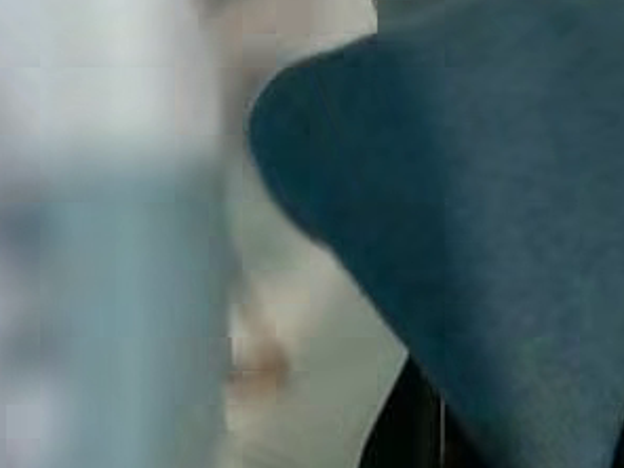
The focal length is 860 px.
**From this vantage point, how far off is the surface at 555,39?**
3.5 inches.

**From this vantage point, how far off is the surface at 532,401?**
2.8 inches.

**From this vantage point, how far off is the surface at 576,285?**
2.8 inches.

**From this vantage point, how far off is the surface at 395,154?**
3.2 inches.

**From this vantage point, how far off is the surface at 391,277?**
3.0 inches.

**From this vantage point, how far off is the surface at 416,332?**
3.0 inches.

